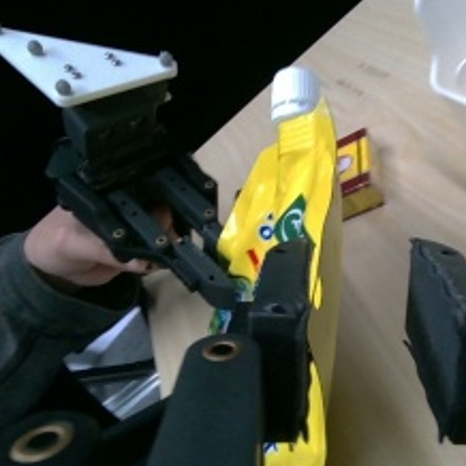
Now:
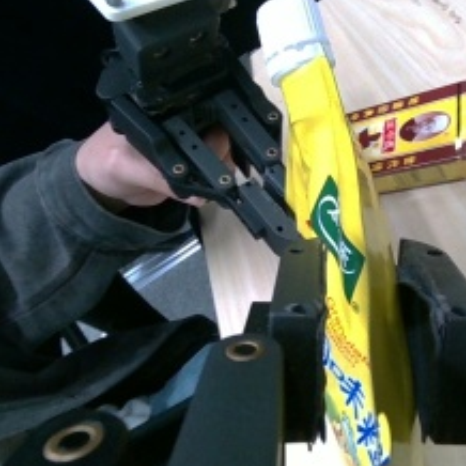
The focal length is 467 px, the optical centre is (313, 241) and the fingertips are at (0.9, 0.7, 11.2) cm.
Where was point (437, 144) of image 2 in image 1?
[347, 177]
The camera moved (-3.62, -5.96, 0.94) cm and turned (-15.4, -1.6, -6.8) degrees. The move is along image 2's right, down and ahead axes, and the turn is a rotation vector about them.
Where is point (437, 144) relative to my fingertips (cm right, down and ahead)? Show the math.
Match in image 1: (347, 177)
Lens distortion: small
With the camera's turn undone = (347, 177) rotated by (15.4, 1.6, 6.8) degrees = (379, 47)
Parallax in y = 47 - 144 = -97 px
Pixels from centre = 47 - 241 = -194 px
Depth = (focal length * move down - pixels from centre * move ahead) / parallax = (467 * (-5.96) - (-194) * 0.94) / (-97) = (-2783.32 - (-182.36)) / (-97) = -2600.96 / (-97) = 26.8 cm
Right of the camera = (x - centre x) * depth / focal length = (437 - 313) * 26.8 / 467 = 7.1 cm
Down from the camera = (y - centre y) * depth / focal length = (144 - 241) * 26.8 / 467 = -5.6 cm
From the fingertips = (right, down, depth) - fingertips = (7.1, -5.6, 26.8) - (0.9, 0.7, 11.2) = (6.2, -6.3, 15.6) cm
Is that point where the fingertips would close? no
